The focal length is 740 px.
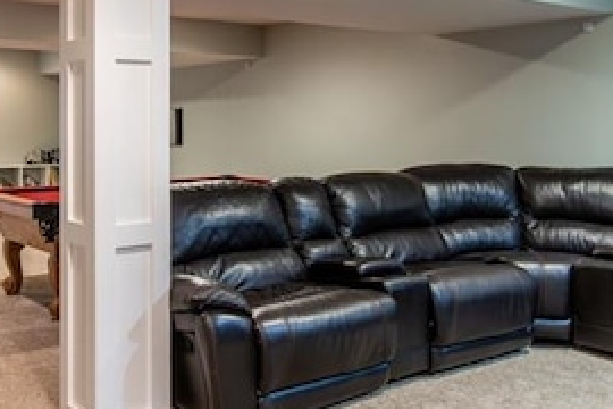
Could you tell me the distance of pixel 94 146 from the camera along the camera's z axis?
297cm

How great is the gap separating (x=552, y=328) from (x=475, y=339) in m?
0.73

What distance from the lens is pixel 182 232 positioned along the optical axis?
384cm

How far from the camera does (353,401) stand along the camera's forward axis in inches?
147

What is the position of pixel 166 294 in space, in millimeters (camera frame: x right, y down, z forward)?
(-640, 405, 3311)

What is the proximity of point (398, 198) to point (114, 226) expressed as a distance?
7.76 feet

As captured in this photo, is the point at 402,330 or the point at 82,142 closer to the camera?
the point at 82,142

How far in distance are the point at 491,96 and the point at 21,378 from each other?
4514 mm

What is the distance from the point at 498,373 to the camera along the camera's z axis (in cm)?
431

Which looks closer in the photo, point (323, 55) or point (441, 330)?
point (441, 330)

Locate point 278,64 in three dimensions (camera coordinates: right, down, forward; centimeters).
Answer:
(-36, -162, 863)

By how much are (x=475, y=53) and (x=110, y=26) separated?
434 centimetres

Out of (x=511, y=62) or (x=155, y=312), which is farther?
(x=511, y=62)

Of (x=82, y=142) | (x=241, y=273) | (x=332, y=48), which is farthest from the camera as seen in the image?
(x=332, y=48)

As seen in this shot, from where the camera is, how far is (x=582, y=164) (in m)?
6.02

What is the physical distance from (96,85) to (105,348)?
1106mm

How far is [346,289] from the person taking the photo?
3802 mm

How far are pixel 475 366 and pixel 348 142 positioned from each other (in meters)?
3.85

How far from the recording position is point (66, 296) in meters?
3.19

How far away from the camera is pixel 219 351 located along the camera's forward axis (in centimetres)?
313

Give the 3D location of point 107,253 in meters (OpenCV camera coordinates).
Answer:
(-0.84, 0.21, 3.04)

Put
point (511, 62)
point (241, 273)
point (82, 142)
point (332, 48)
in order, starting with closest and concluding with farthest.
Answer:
1. point (82, 142)
2. point (241, 273)
3. point (511, 62)
4. point (332, 48)

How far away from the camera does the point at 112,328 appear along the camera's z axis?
309 centimetres
